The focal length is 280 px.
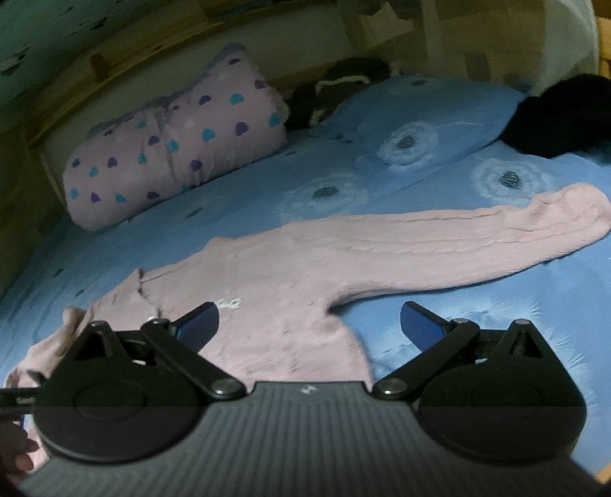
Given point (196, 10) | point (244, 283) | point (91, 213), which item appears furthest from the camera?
point (196, 10)

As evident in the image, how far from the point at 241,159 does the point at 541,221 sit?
0.824m

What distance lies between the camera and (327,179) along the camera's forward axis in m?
0.551

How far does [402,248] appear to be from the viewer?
0.298 metres

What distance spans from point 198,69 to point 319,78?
60.6cm

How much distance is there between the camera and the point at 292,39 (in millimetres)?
1179

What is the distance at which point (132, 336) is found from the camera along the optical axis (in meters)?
0.078

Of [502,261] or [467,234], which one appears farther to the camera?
[467,234]

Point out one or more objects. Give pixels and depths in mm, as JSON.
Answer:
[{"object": "outstretched sleeve", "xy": [477, 237], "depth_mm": 263}]

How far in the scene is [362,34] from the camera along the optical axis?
3.664 ft

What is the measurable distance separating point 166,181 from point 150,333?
874 millimetres

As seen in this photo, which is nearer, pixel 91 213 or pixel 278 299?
pixel 278 299

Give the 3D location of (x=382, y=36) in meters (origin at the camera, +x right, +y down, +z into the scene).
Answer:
(0.306, -0.850, 0.954)

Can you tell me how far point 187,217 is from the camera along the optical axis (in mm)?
679

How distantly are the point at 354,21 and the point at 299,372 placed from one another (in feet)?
4.915

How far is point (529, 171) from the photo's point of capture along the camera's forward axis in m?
0.325

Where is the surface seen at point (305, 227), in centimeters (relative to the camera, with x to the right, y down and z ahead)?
(-0.6, -1.4, 39.2)

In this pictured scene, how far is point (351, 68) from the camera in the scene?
1.095 m
